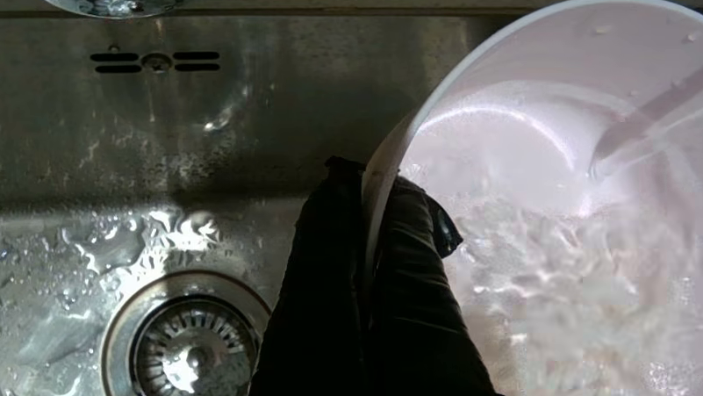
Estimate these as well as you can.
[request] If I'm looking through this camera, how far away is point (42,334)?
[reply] Its depth is about 35.2 cm.
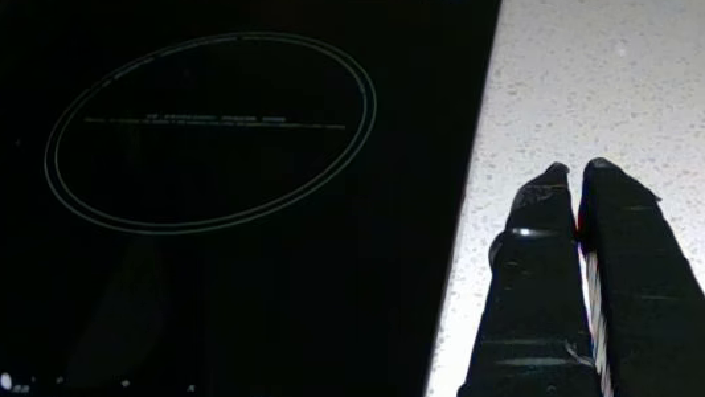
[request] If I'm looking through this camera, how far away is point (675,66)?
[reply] Its depth is about 52.2 cm.
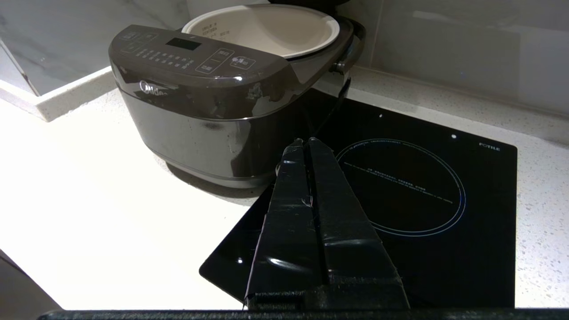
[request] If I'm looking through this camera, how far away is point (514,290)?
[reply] Its depth is about 31.9 cm.
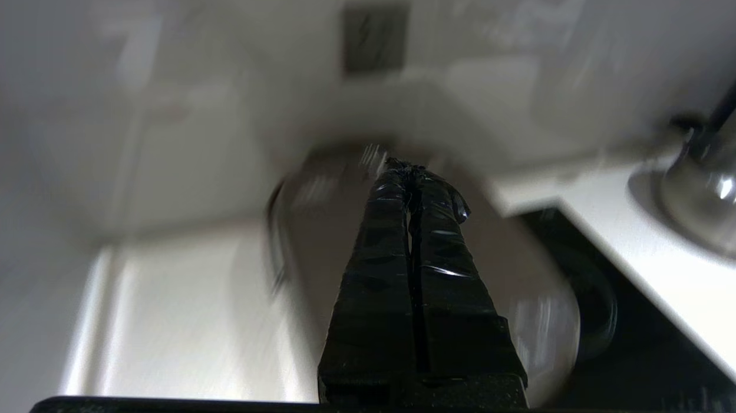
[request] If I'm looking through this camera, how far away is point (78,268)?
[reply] Its depth is about 52.8 cm.
